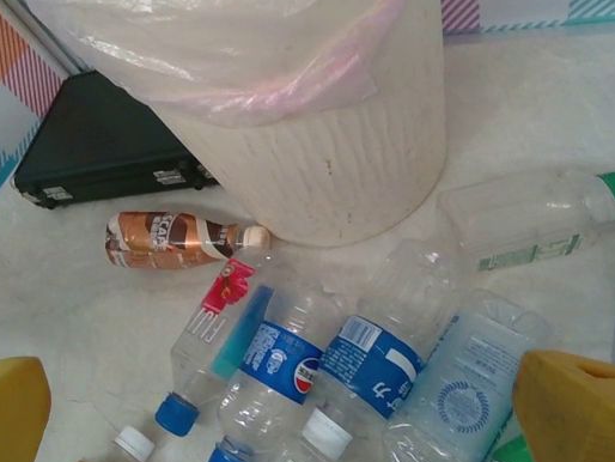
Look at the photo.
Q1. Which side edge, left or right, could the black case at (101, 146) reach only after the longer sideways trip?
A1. Right.

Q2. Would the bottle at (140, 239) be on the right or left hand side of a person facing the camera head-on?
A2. Right.

